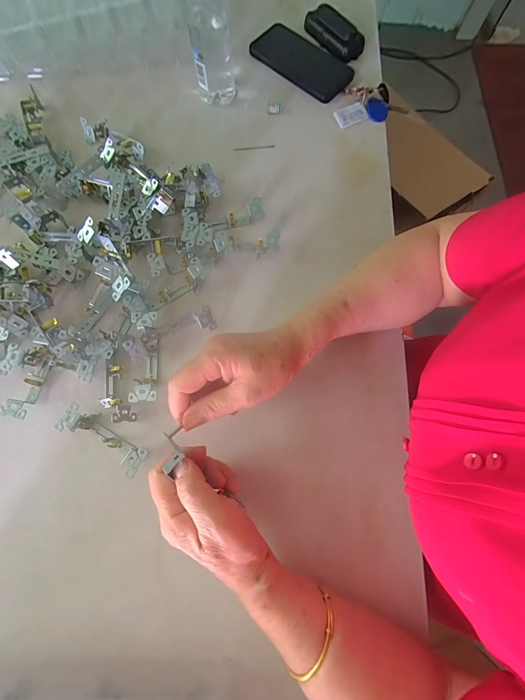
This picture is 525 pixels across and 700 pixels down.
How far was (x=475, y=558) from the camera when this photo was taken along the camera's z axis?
196 mm

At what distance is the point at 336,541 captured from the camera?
0.323 meters

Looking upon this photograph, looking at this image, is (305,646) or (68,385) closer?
(305,646)

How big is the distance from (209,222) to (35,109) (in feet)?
1.067

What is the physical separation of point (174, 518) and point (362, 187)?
46.5 centimetres

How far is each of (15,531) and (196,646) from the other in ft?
0.746

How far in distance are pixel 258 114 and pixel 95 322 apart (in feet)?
1.303

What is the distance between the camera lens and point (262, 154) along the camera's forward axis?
447 mm

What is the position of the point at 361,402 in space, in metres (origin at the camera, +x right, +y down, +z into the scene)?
(0.119, 0.063, 0.361)

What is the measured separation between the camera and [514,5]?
1577 millimetres

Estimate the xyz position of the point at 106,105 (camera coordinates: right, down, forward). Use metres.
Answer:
(-0.243, -0.379, 0.467)

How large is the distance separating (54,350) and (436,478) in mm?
388

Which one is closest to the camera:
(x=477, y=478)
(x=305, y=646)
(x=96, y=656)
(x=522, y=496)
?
(x=522, y=496)

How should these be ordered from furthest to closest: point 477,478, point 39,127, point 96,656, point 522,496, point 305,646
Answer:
point 39,127 > point 96,656 > point 305,646 > point 477,478 > point 522,496

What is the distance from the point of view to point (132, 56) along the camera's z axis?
0.465m

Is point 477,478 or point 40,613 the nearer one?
point 477,478

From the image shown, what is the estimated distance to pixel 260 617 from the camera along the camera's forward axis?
0.813 ft

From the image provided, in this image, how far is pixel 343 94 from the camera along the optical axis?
0.469 metres

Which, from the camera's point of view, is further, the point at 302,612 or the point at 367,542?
the point at 367,542

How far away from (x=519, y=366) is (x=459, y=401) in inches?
1.82

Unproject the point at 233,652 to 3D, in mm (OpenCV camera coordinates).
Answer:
(-29, 306, 304)

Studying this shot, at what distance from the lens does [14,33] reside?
413 millimetres

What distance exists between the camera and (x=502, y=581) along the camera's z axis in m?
0.181
